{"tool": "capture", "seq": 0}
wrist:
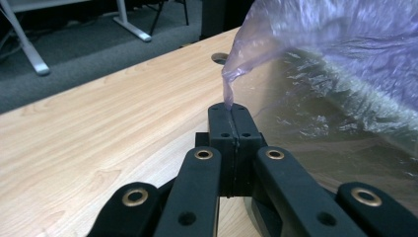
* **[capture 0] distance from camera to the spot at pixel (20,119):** 29.1 cm
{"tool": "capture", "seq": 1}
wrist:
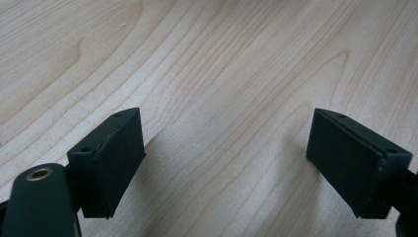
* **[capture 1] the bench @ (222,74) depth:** 12.2 cm
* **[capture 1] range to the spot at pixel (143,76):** 12.1 cm
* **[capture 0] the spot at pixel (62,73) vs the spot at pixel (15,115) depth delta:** 104.6 cm
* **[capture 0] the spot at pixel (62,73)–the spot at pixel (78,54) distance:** 22.8 cm
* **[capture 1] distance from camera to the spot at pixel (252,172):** 9.8 cm
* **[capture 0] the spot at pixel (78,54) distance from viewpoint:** 149.7 cm
